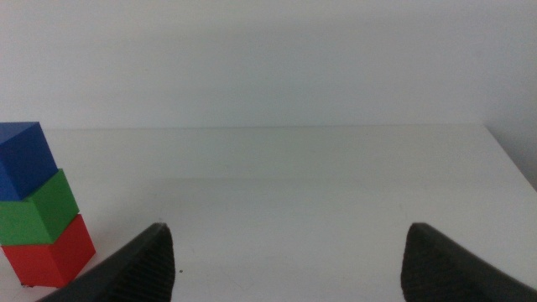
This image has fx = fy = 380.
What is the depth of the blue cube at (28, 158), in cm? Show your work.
Actual span ≈ 6.1 cm
Edges: (28, 122), (28, 194)
Span in the image = 194 − 122 = 72 px
Distance from the camera = focal length × actual span / span in the image = 380 × 6.1 / 72 = 32.2 cm
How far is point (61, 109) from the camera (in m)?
0.690
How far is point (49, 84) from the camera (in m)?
0.667
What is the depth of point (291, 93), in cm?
63.1
